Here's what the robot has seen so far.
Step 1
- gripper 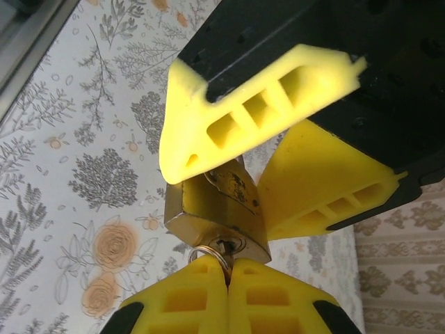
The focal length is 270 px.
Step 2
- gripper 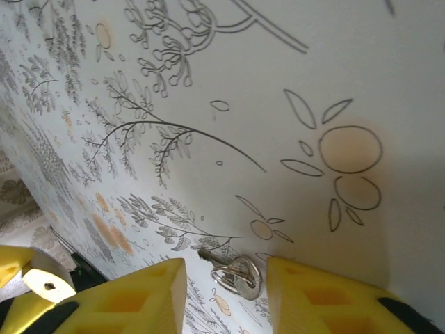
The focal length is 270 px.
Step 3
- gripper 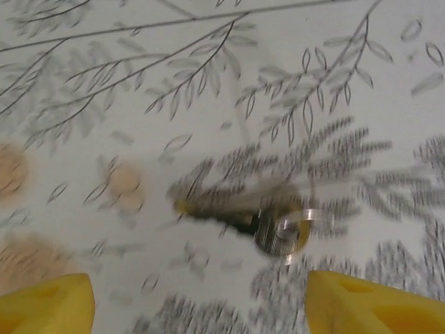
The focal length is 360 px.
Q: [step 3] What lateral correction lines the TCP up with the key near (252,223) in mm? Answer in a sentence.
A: The lateral move that lines the hand up with the key near (252,223) is 18 millimeters to the right.
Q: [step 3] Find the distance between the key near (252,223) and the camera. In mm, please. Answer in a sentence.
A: In camera coordinates, the key near (252,223) has a depth of 116 millimeters.
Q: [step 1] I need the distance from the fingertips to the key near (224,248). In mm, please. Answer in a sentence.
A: The straight-line distance between the gripper tips and the key near (224,248) is 9 millimeters.
